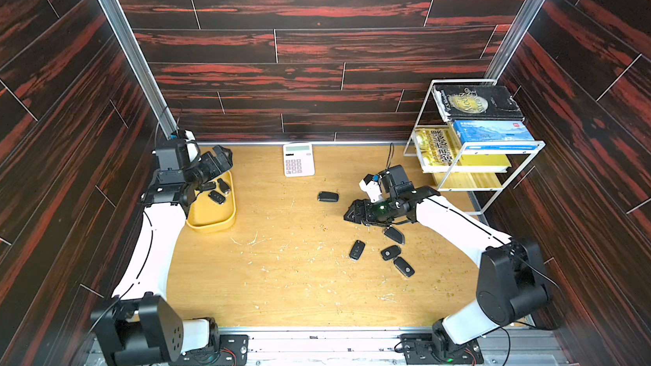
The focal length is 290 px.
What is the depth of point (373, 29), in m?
0.874
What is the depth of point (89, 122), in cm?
75.7
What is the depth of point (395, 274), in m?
0.885
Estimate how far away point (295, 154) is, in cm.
117.7
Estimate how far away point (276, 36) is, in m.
0.888
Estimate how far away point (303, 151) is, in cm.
117.7
